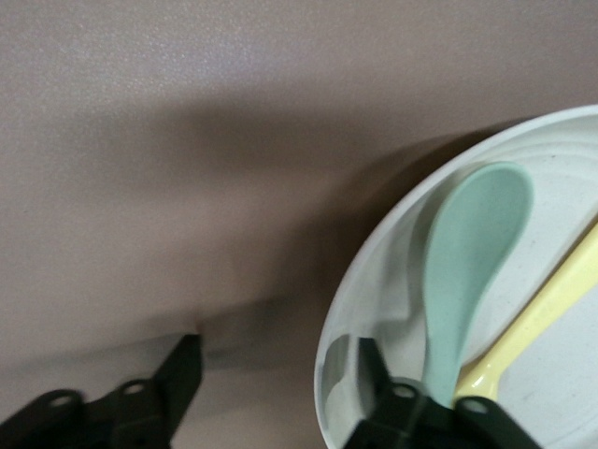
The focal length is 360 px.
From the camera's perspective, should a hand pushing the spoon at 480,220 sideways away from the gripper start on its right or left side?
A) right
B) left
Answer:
B)
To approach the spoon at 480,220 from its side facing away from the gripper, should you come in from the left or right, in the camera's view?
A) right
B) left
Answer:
A)
